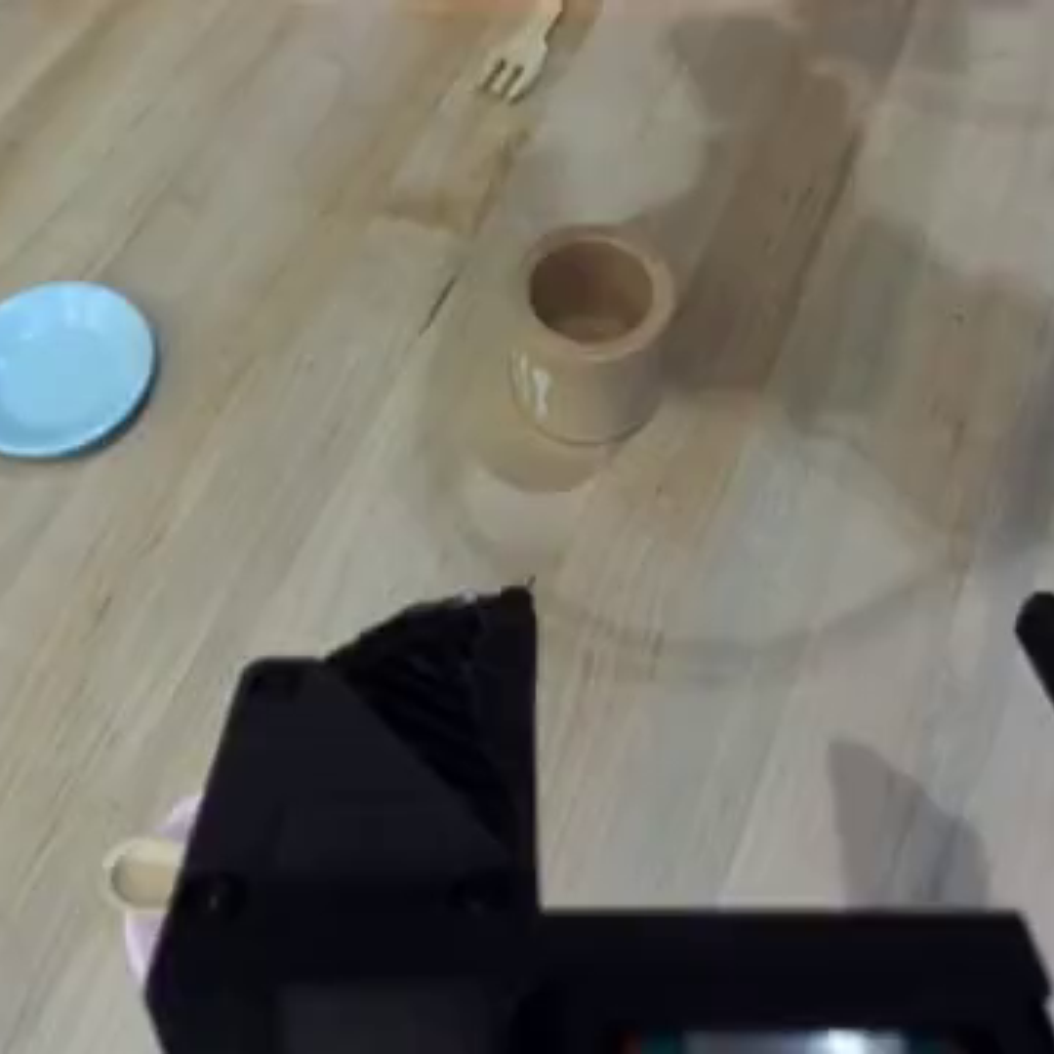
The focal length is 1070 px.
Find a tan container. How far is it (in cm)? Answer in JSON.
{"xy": [595, 279], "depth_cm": 38.6}
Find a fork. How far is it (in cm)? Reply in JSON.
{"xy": [510, 71], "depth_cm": 48.2}
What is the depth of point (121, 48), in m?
0.503
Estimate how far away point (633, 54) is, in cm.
49.3
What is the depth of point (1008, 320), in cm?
42.8
